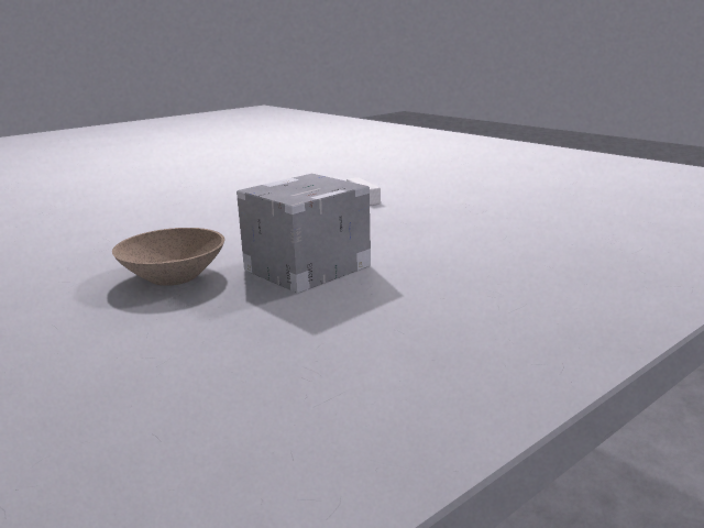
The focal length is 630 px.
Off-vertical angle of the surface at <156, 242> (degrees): 38°
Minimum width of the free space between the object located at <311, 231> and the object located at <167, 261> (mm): 12mm
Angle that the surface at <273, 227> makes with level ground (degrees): 90°
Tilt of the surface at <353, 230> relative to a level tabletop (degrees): 90°
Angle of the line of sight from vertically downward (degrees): 69°
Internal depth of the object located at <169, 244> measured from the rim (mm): 20mm
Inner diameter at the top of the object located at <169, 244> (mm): 76mm
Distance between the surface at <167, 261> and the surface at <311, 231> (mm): 131mm
